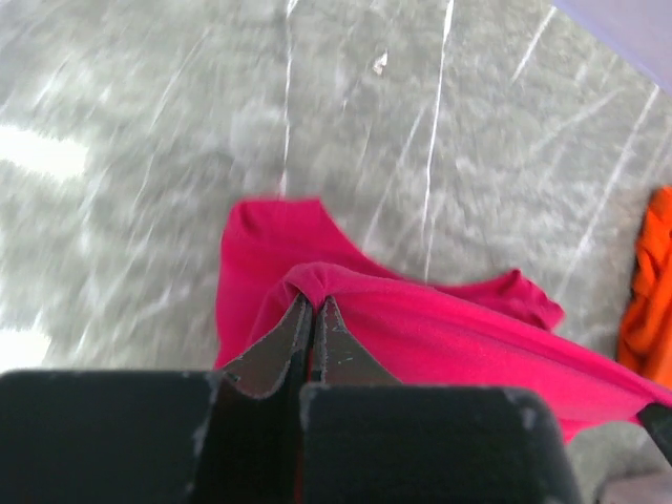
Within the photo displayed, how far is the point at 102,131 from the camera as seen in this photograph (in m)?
0.18

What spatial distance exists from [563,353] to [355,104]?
0.578 feet

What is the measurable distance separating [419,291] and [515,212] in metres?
0.17

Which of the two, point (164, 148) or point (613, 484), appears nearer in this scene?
point (164, 148)

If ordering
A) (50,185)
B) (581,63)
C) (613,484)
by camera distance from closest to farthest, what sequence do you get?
(50,185) < (581,63) < (613,484)

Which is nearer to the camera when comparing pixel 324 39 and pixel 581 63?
pixel 324 39

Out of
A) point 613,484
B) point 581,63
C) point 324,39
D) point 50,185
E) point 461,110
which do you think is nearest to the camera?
point 50,185

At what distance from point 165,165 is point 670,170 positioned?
0.45m

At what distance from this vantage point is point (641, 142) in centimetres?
35.9

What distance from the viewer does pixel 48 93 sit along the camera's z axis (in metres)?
0.17

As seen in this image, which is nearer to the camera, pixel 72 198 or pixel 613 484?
pixel 72 198

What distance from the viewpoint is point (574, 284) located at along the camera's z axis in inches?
13.90

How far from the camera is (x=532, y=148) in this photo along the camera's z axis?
0.989ft

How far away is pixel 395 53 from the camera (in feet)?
0.78

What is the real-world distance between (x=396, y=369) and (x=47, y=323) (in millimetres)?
158

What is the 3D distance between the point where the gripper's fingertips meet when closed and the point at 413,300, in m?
0.05

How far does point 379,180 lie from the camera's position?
248 millimetres

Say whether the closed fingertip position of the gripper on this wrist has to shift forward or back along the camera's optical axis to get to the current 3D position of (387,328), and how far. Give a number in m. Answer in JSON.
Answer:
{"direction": "forward", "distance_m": 0.027}

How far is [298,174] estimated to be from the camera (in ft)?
0.74

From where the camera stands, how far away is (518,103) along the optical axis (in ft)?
0.94

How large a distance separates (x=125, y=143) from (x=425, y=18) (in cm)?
18.3

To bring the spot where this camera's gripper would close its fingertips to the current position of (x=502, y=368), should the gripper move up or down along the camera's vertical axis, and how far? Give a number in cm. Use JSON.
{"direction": "down", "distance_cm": 3.8}

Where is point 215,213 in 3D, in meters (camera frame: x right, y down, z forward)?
(-0.060, -0.021, 0.209)

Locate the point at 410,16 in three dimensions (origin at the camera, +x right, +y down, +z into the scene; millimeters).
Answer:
(44, -139, 237)

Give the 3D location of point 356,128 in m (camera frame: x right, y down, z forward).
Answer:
(0.013, -0.072, 0.235)

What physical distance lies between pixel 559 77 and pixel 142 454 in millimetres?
356

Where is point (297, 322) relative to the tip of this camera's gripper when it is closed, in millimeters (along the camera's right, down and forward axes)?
(-4, 1, -36)
